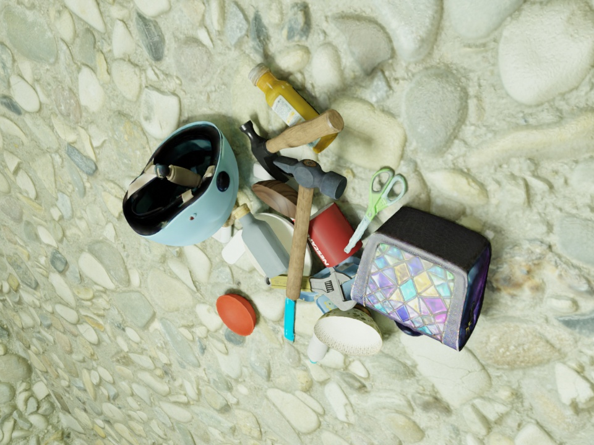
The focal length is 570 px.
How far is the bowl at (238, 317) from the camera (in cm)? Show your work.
Edge pixels: (237, 294), (237, 334)
Real size ≈ 10.1 cm
Size in pixels = 334 − 294 = 40 px
Depth = focal length × real size ÷ size in pixels = 570 × 10.1 ÷ 40 = 143.9 cm
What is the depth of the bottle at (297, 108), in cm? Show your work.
Edge pixels: (252, 69), (329, 145)
Real size ≈ 19.2 cm
Size in pixels = √((329 − 252)² + (145 − 69)²) = 108 px
Depth = focal length × real size ÷ size in pixels = 570 × 19.2 ÷ 108 = 101.3 cm
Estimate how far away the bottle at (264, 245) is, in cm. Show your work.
Edge pixels: (239, 206), (283, 274)
Real size ≈ 16.7 cm
Size in pixels = √((283 − 239)² + (274 − 206)²) = 81 px
Depth = focal length × real size ÷ size in pixels = 570 × 16.7 ÷ 81 = 117.5 cm
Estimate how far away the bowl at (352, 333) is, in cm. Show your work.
Edge pixels: (313, 329), (380, 330)
Real size ≈ 13.5 cm
Size in pixels = √((380 − 313)² + (330 − 329)²) = 67 px
Depth = focal length × real size ÷ size in pixels = 570 × 13.5 ÷ 67 = 114.9 cm
